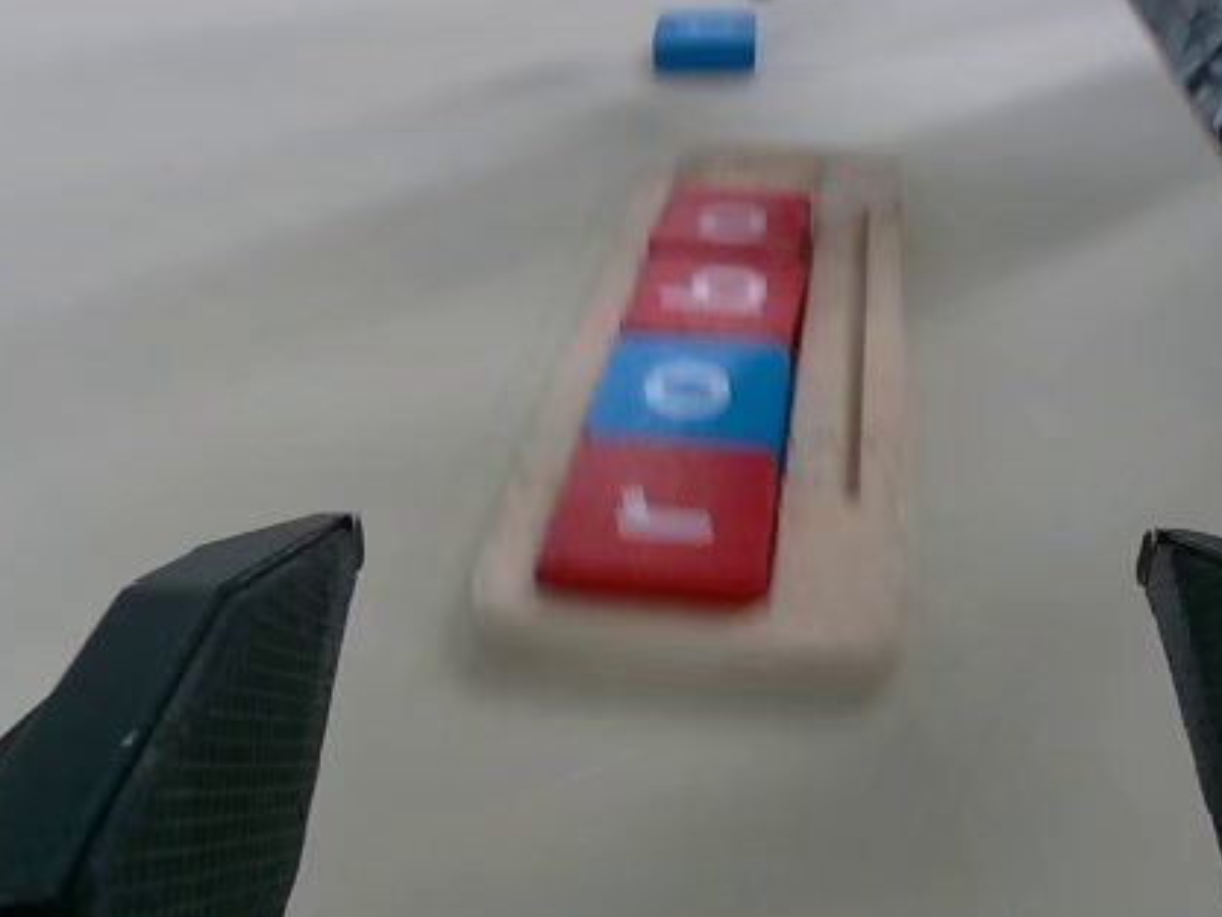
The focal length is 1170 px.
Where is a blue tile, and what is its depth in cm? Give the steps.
Location: (668, 389)
Edge pixels: (600, 383), (788, 401)
Apparent span = sqrt((788 - 600)^2 + (401 - 383)^2) = 189 px
Real span: about 2.9 cm
Distance from the camera = focal length * real span / apparent span = 1170 * 2.9 / 189 = 18.0 cm
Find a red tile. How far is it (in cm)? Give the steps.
Location: (656, 521)
Edge pixels: (553, 517), (773, 530)
Apparent span = sqrt((773 - 553)^2 + (530 - 517)^2) = 220 px
Real span: about 2.9 cm
Distance from the camera = focal length * real span / apparent span = 1170 * 2.9 / 220 = 15.4 cm
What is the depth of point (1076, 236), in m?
0.25
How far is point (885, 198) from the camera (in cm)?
24.3
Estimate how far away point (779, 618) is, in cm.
14.5
